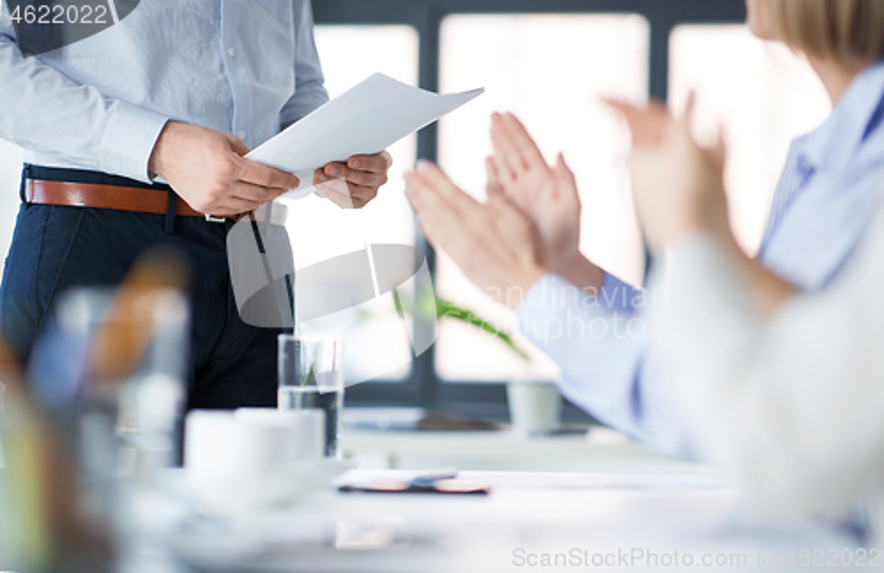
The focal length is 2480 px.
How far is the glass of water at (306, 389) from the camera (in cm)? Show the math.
Endpoints: (327, 336), (327, 457)
Real size ≈ 14.4 cm
Size in the image = 457 − 336 = 121 px
Distance = focal length × real size / size in the image = 2480 × 14.4 / 121 = 295.1 cm
